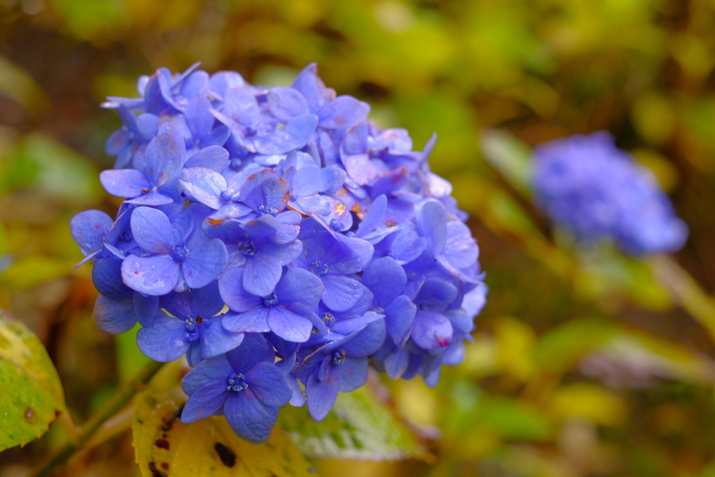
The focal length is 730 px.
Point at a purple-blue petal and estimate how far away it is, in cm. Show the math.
Location: (150, 274)
Opposite edges: (121, 272), (178, 276)
Size in pixels = √((178 − 121)² + (276 − 272)²) = 57 px
Actual size ≈ 1.8 cm
Depth = focal length × actual size / size in pixels = 730 × 1.8 / 57 = 23.1 cm
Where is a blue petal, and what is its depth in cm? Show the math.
Location: (288, 136)
Opposite edges: (256, 151), (317, 121)
Size in pixels = √((317 − 256)² + (151 − 121)²) = 68 px
Actual size ≈ 2.5 cm
Depth = focal length × actual size / size in pixels = 730 × 2.5 / 68 = 26.8 cm
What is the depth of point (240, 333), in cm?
23.0
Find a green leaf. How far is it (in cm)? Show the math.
Location: (351, 431)
Opposite edges: (278, 422), (415, 438)
Size in pixels = √((415 − 278)² + (438 − 422)²) = 138 px
Actual size ≈ 6.1 cm
Depth = focal length × actual size / size in pixels = 730 × 6.1 / 138 = 32.3 cm
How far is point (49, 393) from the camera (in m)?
0.29
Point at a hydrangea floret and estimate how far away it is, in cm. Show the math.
Location: (276, 244)
Opposite edges: (108, 170), (468, 333)
Size in pixels = √((468 − 108)² + (333 − 170)²) = 395 px
Actual size ≈ 13.4 cm
Depth = focal length × actual size / size in pixels = 730 × 13.4 / 395 = 24.8 cm
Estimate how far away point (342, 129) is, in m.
0.28
